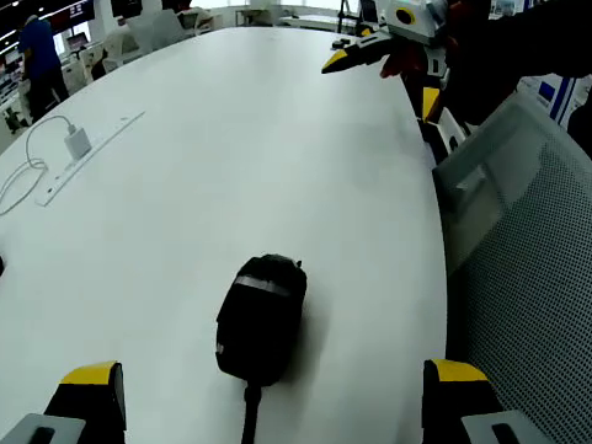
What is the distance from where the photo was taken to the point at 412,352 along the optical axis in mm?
197

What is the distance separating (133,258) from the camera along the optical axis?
24.2cm

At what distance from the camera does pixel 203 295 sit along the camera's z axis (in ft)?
0.733

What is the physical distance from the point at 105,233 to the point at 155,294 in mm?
122

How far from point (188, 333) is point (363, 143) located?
0.366 metres

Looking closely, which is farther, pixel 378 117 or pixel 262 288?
pixel 378 117

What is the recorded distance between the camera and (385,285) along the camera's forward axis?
240 millimetres

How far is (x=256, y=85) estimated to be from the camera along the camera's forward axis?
55.7 cm

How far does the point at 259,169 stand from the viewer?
342mm

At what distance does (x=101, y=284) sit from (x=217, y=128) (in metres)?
0.307

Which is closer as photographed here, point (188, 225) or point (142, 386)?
point (142, 386)

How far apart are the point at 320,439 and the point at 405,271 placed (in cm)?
18.1

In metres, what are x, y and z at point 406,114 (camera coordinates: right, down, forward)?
(0.243, -0.238, 0.508)

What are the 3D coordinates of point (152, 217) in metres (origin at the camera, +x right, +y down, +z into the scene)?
(-0.171, -0.008, 0.280)

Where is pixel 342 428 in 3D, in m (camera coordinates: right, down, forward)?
(0.038, 0.159, 0.155)

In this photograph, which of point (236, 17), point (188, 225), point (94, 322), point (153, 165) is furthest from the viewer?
point (236, 17)

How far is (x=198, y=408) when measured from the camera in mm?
157

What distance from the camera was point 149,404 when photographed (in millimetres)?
152

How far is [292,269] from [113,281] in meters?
0.200

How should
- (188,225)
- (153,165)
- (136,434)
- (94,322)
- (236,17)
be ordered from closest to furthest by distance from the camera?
(136,434)
(94,322)
(188,225)
(153,165)
(236,17)

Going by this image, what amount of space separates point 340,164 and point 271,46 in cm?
84.4

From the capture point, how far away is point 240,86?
0.549 m

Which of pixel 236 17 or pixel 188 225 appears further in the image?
pixel 236 17
